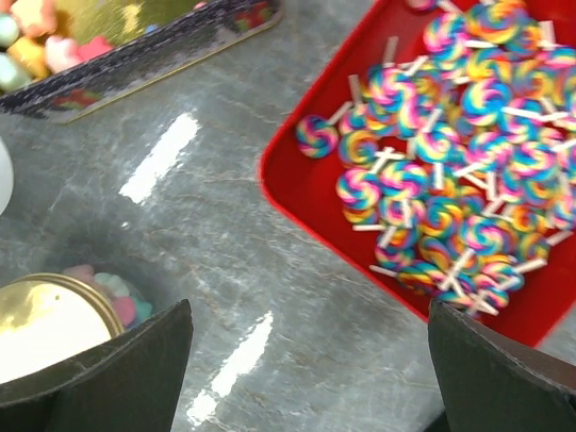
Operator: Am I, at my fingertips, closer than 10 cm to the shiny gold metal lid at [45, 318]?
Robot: No
